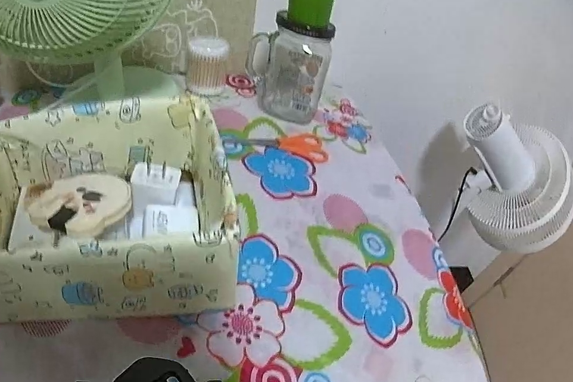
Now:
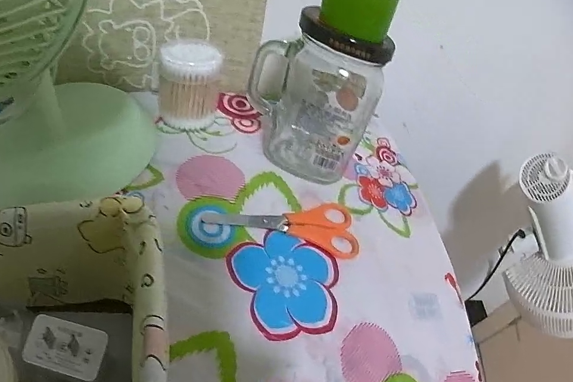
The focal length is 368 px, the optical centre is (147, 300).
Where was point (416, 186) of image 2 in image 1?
[370, 127]
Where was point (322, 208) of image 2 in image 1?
[301, 136]
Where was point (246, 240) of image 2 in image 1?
[252, 151]
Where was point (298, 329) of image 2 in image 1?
[292, 194]
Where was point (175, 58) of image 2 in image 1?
[197, 46]
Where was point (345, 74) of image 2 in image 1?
[306, 50]
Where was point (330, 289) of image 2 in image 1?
[311, 176]
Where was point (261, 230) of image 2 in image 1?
[262, 147]
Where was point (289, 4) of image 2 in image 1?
[270, 11]
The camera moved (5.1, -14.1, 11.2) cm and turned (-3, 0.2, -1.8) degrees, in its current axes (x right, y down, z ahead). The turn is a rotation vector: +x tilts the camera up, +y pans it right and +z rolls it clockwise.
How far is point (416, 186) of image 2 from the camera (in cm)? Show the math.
In image 1: (370, 127)
Lens distortion: too large to triangulate
Estimated depth ≈ 28.7 cm
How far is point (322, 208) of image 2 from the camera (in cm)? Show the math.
In image 1: (301, 136)
Lens distortion: too large to triangulate
Estimated depth ≈ 27.2 cm
